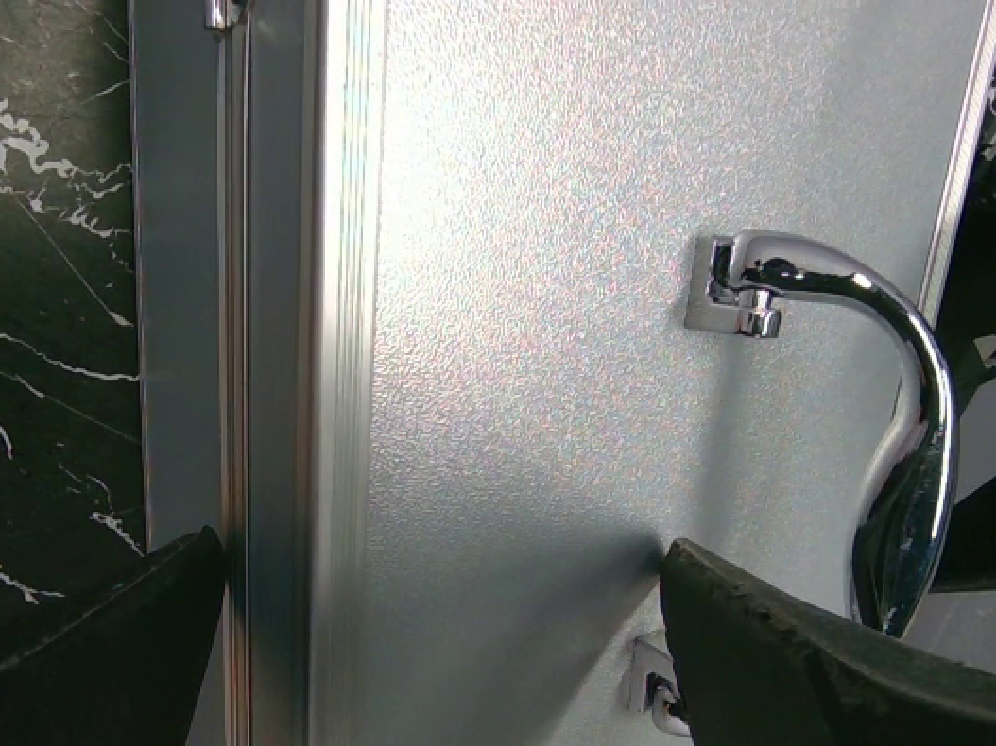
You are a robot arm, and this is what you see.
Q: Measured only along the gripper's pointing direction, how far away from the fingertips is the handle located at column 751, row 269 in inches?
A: 1.1 in.
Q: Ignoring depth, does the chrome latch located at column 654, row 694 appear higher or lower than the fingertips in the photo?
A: Lower.
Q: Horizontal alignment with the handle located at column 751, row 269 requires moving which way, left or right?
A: Right.
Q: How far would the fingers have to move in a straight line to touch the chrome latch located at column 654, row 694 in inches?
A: 2.1 in.
